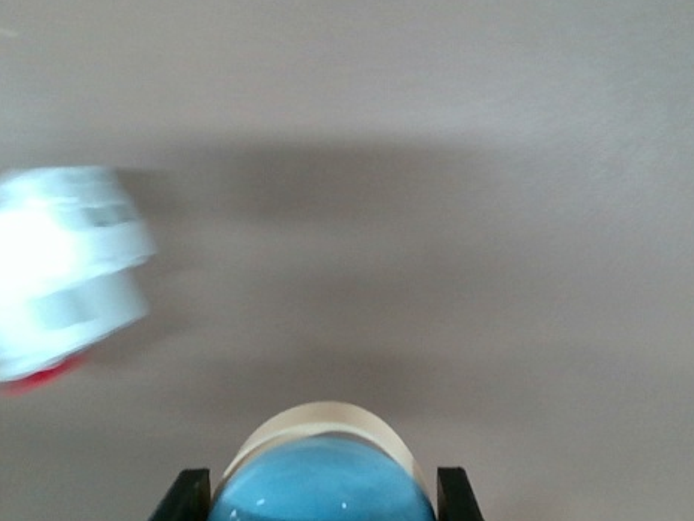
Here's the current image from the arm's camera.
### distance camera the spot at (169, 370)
approximately 26.3 cm

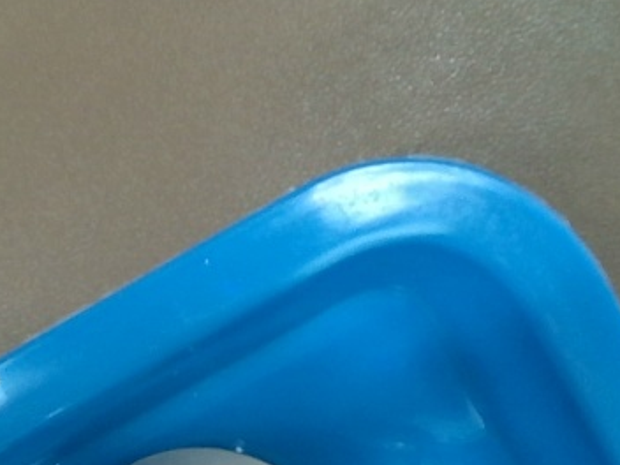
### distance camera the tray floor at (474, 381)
approximately 14.4 cm

